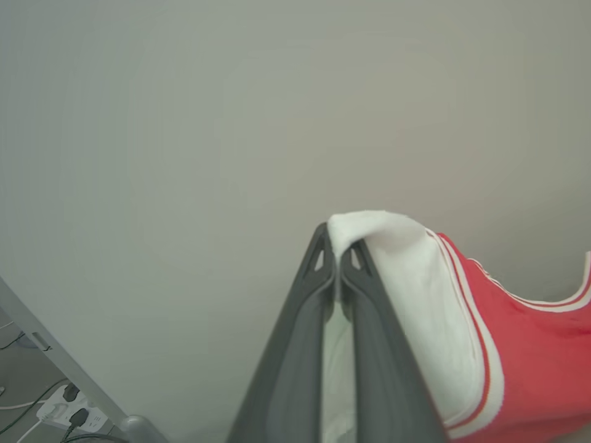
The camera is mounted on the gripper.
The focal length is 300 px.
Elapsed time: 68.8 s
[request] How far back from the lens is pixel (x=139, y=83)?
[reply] Its depth is about 27.1 cm.
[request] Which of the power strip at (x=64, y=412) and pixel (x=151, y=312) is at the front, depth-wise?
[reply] Pretty sure it's pixel (x=151, y=312).
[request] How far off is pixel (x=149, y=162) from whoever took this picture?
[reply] Close to 30.2 cm.
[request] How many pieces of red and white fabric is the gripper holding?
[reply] The gripper is holding one piece of red and white fabric.
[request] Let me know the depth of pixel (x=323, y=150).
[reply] Around 31.6 cm.
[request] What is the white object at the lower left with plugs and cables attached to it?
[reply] A power strip
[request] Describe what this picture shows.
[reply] A dark gripper pinches a red and white cloth above a plain pale grey surface, with cables and a power strip visible in the lower left corner.
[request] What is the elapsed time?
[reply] 68.8 s
